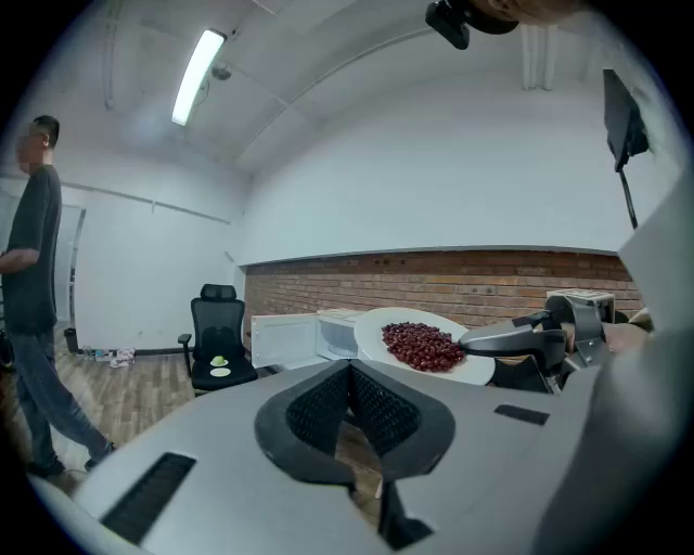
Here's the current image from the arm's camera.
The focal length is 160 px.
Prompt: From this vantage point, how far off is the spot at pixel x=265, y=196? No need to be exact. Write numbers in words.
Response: two hundred fourteen centimetres

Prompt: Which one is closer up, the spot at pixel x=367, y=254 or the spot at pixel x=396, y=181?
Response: the spot at pixel x=396, y=181

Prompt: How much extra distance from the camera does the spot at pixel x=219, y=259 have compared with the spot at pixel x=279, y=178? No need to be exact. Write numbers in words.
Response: thirty-five centimetres

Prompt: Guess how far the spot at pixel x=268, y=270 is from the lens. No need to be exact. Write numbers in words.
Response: two hundred eight centimetres

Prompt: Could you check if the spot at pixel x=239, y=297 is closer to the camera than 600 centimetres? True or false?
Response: true

